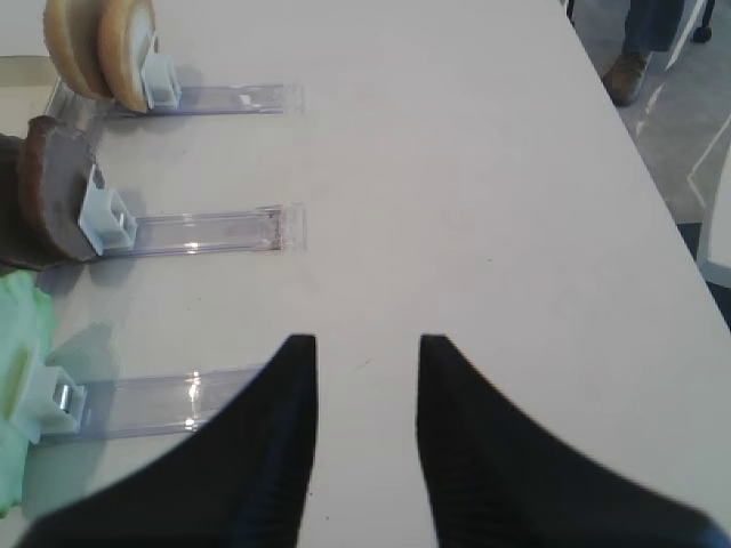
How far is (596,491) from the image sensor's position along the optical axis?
0.063 meters

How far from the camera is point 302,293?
0.370 metres

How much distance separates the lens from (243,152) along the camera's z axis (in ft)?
1.476

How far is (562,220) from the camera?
0.409 m

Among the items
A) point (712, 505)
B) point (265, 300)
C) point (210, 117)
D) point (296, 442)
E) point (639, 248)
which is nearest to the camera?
point (296, 442)

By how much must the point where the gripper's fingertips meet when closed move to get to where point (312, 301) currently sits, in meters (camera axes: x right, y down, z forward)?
(-0.037, 0.005, 0.244)

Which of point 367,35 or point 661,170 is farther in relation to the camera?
point 661,170

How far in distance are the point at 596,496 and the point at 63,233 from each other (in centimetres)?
34.1

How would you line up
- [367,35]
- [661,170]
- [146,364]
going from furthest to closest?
[661,170] → [367,35] → [146,364]

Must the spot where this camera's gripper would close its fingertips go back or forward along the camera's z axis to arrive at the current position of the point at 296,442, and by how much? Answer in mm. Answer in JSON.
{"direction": "back", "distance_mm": 30}

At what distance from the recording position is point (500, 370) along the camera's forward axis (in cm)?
33.9

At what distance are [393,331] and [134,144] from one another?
0.876 ft

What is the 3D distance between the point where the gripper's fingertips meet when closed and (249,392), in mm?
36

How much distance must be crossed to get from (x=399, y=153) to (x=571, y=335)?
195mm

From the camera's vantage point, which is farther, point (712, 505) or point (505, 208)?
point (505, 208)

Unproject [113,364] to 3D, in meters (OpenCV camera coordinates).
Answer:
(-0.154, 0.065, 0.339)

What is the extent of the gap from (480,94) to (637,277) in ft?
0.701

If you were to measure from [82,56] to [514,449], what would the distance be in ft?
1.418

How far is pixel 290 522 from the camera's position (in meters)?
0.089

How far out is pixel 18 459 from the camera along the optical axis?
0.284 meters

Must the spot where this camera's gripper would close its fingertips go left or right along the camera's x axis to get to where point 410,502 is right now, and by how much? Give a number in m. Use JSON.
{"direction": "right", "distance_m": 0.022}

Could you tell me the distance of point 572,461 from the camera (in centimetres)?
7.2

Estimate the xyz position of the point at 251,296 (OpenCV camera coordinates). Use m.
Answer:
(-0.077, 0.026, 0.369)

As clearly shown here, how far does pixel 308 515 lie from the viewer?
29.0cm

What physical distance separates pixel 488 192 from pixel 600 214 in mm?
82

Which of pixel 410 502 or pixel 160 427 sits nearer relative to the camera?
pixel 410 502

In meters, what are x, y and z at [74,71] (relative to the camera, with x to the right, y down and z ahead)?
(-0.209, -0.132, 0.401)
